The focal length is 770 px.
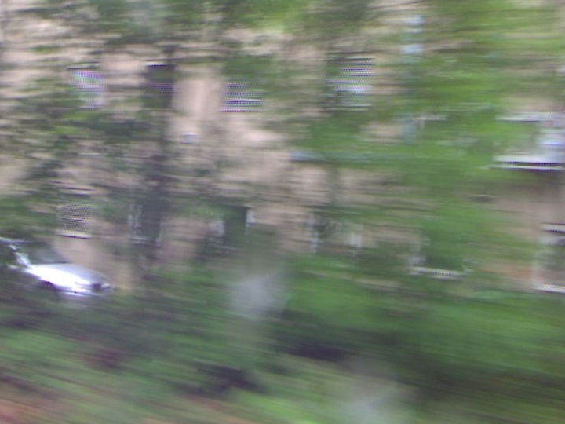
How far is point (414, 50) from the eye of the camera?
17.4 ft

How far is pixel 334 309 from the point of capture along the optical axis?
4.62 meters

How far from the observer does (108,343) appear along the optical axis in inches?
248

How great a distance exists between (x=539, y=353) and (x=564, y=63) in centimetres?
183

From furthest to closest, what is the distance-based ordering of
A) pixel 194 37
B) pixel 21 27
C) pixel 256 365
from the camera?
pixel 21 27 > pixel 194 37 > pixel 256 365

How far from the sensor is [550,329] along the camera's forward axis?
5.69 meters

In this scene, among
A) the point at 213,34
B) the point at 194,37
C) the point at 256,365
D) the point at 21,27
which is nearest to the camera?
the point at 256,365

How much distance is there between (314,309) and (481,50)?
69.6 inches

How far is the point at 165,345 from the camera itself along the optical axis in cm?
523

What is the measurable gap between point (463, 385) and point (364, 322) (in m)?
1.07

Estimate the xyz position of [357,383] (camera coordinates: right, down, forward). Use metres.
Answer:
(0.47, 1.10, 5.35)

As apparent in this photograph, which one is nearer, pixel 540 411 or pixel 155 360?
pixel 540 411

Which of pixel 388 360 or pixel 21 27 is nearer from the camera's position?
pixel 388 360

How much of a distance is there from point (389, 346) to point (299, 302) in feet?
3.16

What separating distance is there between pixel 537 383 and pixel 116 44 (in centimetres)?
460

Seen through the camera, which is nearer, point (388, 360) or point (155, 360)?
point (388, 360)

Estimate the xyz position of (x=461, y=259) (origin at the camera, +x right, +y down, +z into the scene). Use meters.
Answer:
(1.14, 0.30, 5.48)

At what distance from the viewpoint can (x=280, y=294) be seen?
515cm

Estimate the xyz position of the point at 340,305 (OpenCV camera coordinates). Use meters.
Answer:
(0.31, 0.51, 4.62)

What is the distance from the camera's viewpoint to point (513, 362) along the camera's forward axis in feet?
15.8

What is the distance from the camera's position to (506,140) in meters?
5.21

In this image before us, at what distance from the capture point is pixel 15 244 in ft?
21.4

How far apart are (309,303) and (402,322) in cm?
110
